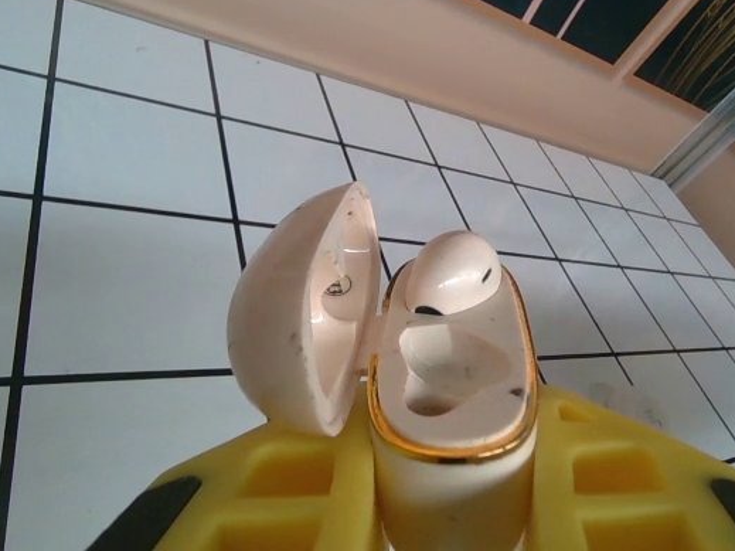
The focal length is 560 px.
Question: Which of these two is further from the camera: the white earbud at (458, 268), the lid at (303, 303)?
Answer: The white earbud

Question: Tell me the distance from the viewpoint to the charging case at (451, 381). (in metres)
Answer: ~0.078 m

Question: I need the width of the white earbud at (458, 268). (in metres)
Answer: ~0.015 m

